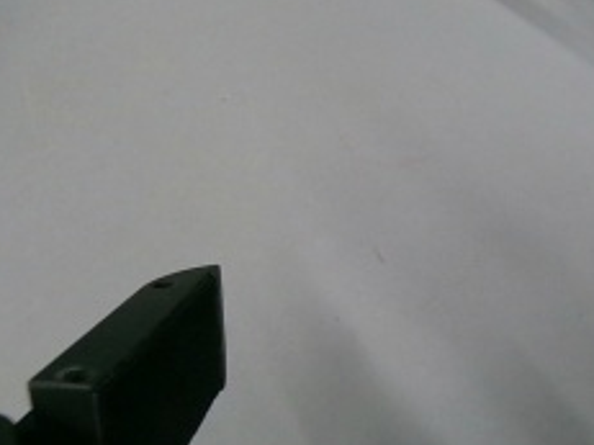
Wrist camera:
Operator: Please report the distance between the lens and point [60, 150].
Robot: ~200mm
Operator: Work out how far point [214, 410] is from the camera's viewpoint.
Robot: ~135mm
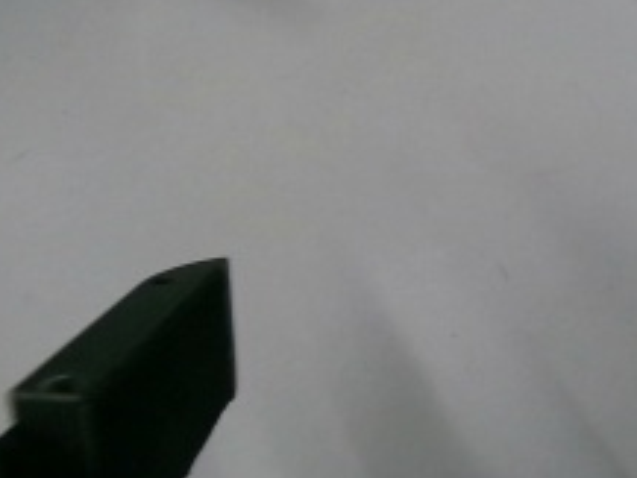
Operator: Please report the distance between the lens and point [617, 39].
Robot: ~186mm
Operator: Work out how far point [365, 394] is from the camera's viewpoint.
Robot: ~145mm
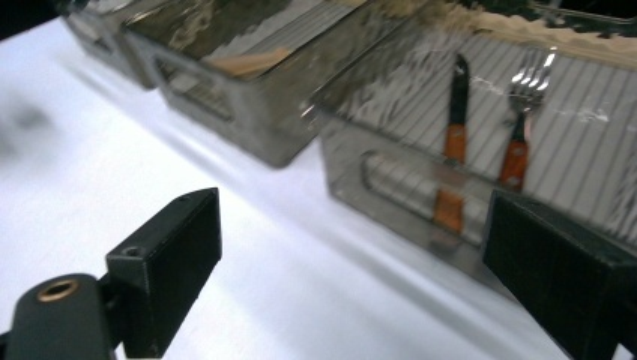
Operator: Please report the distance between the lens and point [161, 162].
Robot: ~258mm
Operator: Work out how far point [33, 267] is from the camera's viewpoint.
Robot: ~210mm
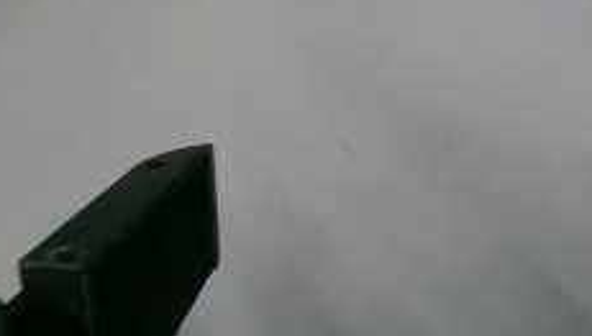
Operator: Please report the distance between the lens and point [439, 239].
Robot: ~126mm
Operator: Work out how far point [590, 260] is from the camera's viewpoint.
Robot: ~116mm
